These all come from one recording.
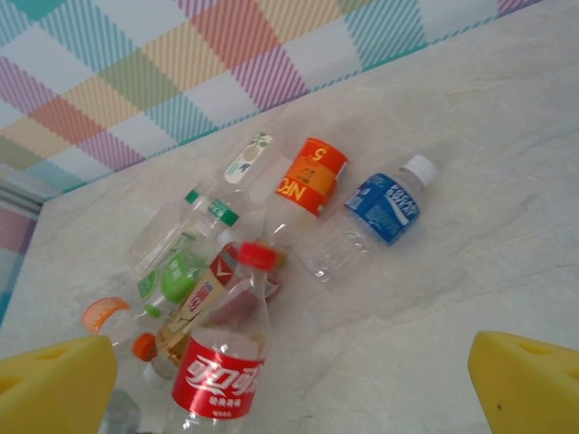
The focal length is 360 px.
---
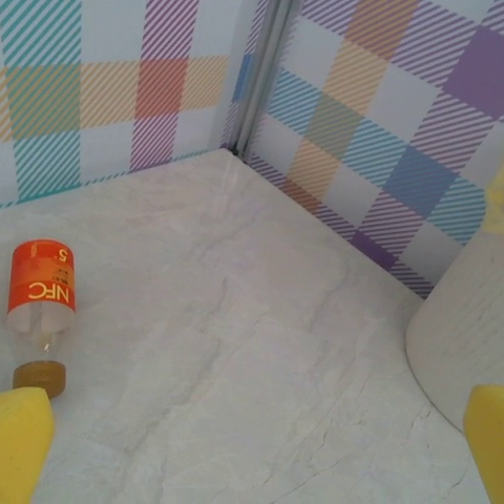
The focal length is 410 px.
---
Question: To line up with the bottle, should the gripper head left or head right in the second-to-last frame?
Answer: right

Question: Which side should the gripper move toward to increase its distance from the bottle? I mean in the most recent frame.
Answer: right

